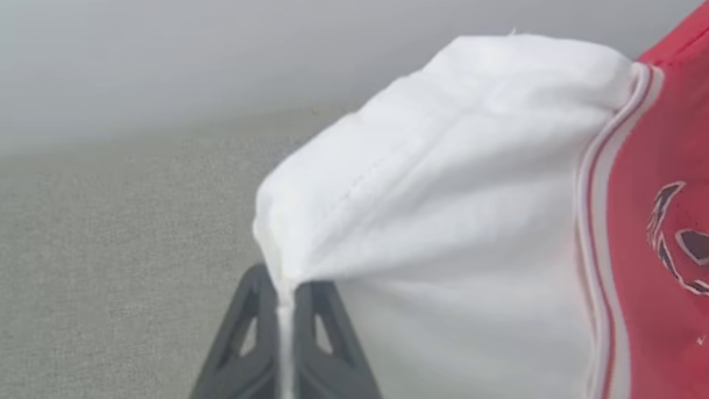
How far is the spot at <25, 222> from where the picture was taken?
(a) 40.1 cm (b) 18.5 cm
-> a
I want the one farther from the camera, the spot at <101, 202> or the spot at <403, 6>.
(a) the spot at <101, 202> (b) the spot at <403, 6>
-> b
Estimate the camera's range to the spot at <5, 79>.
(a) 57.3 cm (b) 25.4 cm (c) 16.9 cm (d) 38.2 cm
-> a
